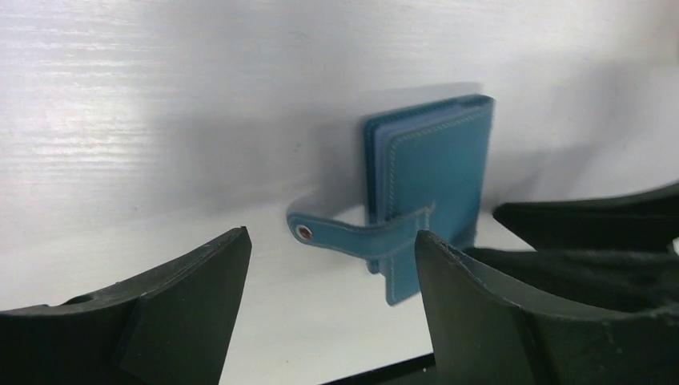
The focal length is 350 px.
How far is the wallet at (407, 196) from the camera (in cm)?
18.4
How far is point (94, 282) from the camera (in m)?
0.167
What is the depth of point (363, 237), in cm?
16.6
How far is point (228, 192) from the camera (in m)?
0.169
